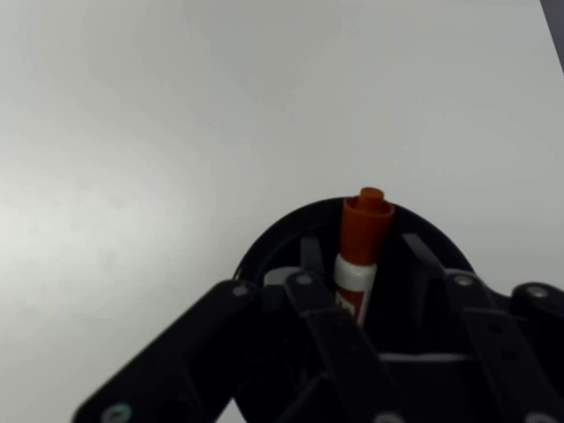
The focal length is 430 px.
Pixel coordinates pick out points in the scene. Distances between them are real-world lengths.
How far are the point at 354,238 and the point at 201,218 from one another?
125 mm

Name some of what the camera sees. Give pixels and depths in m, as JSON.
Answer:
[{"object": "marker", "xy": [359, 249], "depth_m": 0.157}]

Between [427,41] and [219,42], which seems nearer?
[219,42]

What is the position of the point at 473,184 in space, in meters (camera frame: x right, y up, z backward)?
(0.128, 0.018, -0.291)

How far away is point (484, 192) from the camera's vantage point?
0.951 feet

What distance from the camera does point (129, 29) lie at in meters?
0.29

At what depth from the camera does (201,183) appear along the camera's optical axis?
0.26 metres

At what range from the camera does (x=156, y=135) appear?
0.888 ft

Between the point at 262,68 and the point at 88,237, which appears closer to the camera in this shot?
the point at 88,237

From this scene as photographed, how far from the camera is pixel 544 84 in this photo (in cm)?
32.9

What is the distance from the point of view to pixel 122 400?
8.1 cm

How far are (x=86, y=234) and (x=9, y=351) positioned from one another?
0.07 m

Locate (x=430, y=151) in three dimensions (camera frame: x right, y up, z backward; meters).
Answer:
(0.101, 0.041, -0.295)

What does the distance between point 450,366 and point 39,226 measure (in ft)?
0.75

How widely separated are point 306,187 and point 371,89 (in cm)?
9.1

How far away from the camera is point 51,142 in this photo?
0.853 feet

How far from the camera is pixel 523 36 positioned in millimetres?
342

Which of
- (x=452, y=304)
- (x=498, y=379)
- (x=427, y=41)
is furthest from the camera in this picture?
(x=427, y=41)
